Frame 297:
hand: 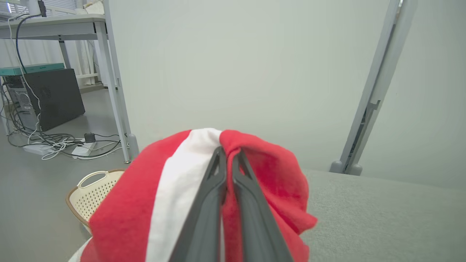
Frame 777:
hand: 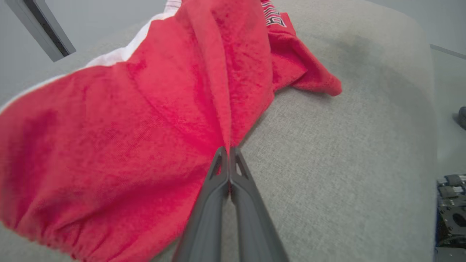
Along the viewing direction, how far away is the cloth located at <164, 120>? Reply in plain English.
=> About 12.8 centimetres from the camera.
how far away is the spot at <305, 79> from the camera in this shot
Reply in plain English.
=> About 16.9 centimetres.
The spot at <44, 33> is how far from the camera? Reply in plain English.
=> It's roughly 43.1 centimetres from the lens.
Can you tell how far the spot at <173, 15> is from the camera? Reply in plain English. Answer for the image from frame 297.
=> It's 63.6 centimetres away.
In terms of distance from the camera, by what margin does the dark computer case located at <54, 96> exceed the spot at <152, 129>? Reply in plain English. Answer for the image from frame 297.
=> 64.1 centimetres.
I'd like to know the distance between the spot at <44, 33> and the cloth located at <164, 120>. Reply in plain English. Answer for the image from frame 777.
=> Straight line: 59.7 centimetres.
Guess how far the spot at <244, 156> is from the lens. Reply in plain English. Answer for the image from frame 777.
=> 13.6 centimetres, roughly.
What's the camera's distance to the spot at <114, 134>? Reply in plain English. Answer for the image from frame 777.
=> Maybe 11.5 centimetres.
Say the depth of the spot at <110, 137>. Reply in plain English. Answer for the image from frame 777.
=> Maybe 11.4 centimetres.
